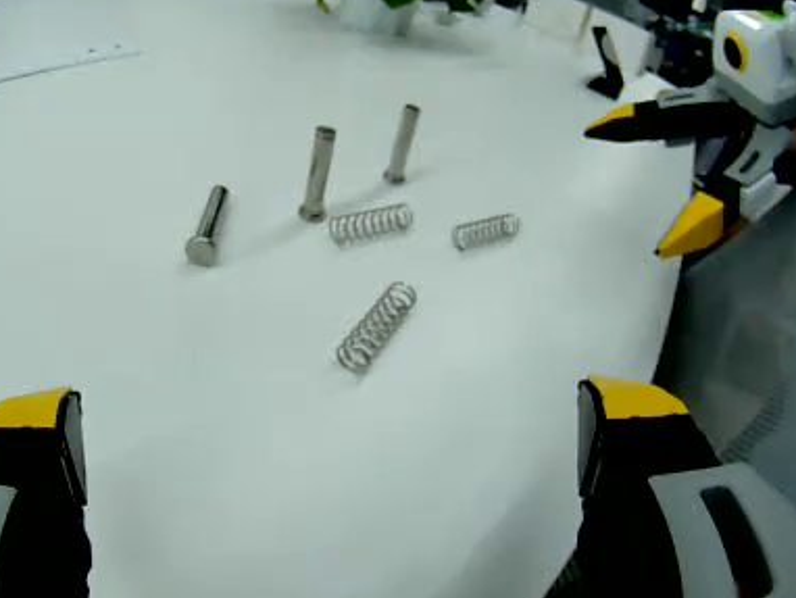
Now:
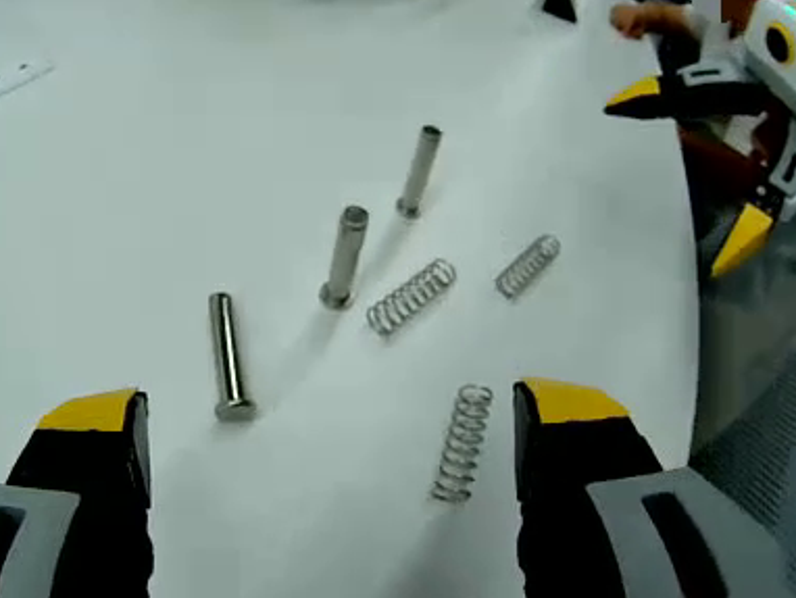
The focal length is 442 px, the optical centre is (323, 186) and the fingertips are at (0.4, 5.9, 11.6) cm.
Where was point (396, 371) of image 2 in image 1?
[341, 267]
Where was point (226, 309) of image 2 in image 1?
[220, 195]
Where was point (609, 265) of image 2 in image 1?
[573, 254]
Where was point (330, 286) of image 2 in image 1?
[307, 203]
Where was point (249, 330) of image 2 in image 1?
[232, 211]
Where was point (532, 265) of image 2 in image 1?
[489, 231]
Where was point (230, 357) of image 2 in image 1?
[210, 217]
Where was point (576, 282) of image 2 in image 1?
[533, 256]
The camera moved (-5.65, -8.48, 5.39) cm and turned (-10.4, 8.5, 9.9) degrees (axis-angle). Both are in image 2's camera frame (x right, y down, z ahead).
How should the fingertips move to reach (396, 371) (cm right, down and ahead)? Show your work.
In image 1: (341, 267)
Lens distortion: too large to triangulate
Estimated depth ≈ 19.1 cm
Right of the camera ≈ 3.4 cm
Down from the camera ≈ 8.6 cm
Offset = (right, down, depth) - fingertips = (3.4, 8.6, 19.1) - (0.4, 5.9, 11.6) = (3.0, 2.7, 7.5) cm
Between the fingers? no
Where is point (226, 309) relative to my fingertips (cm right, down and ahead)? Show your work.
In image 1: (220, 195)
Lens distortion: small
Without the rotation = (220, 195) rotated by (10.4, -8.5, -9.9) degrees = (143, 138)
Disparity in y = 138 - 309 = -171 px
Pixels from centre = 138 - 186 = -48 px
Depth = (focal length × move down - pixels from centre × move ahead) / disparity = (442 × (-8.48) - (-48) × 5.39) / (-171) = (-3748.16 - (-258.72)) / (-171) = -3489.44 / (-171) = 20.4 cm
Right of the camera ≈ -4.7 cm
Down from the camera ≈ 6.0 cm
Offset = (right, down, depth) - fingertips = (-4.7, 6.0, 20.4) - (0.4, 5.9, 11.6) = (-5.1, 0.1, 8.8) cm
Between the fingers? no
